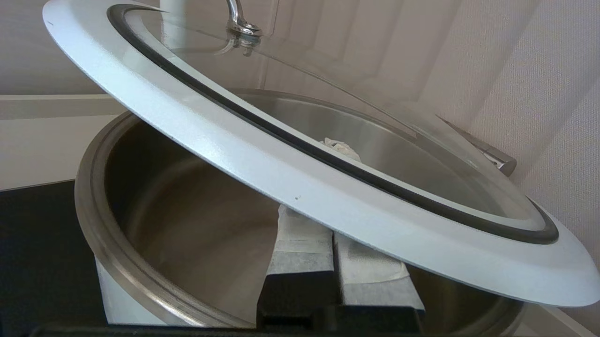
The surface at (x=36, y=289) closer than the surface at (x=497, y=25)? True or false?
true

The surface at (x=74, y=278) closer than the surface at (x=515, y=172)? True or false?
true

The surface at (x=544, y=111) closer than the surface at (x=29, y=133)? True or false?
true

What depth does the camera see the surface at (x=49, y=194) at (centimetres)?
around 29.1 centimeters

